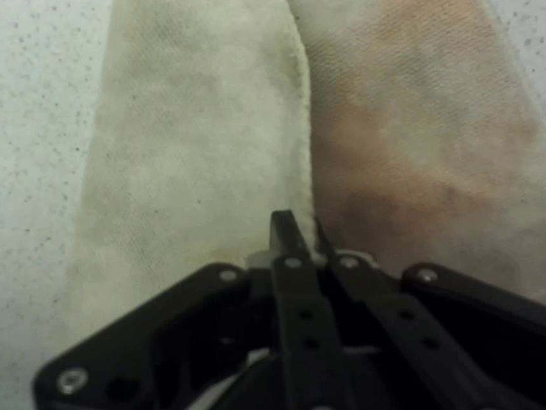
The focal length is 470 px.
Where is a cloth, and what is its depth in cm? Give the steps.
Position in the image: (278, 45)
Opposite edges: (90, 147), (534, 103)
Size in the image = sqrt((534 - 90)^2 + (147 - 103)^2) = 446 px
True size ≈ 20.3 cm
Distance = focal length * true size / size in the image = 470 * 20.3 / 446 = 21.4 cm
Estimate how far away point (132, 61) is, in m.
0.22
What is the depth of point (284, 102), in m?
0.21
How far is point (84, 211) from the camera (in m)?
0.24
